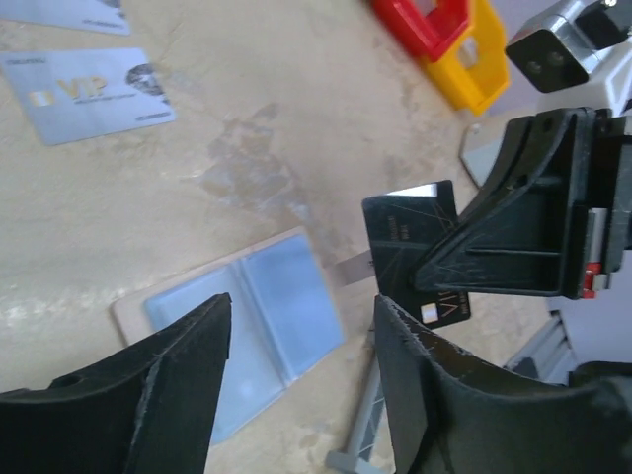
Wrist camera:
For the spot at pixel (608,136) and the spot at pixel (246,263), which is farther from the camera?
[A] the spot at pixel (608,136) [B] the spot at pixel (246,263)
=> B
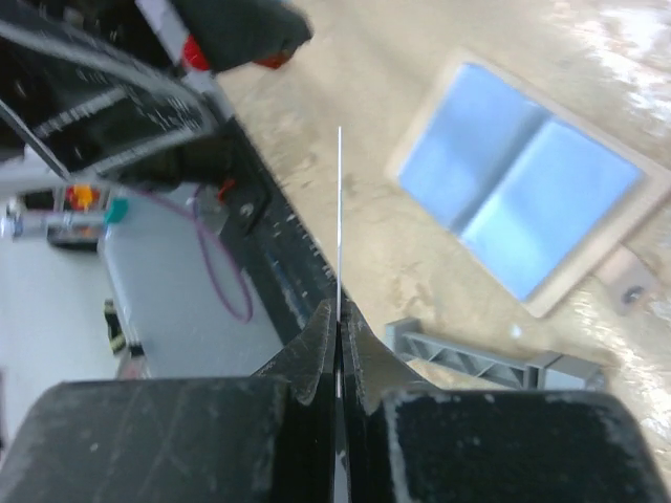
For the spot at pixel (52,55) and the spot at pixel (311,323), which is farther from the camera?
[A] the spot at pixel (311,323) [B] the spot at pixel (52,55)
=> B
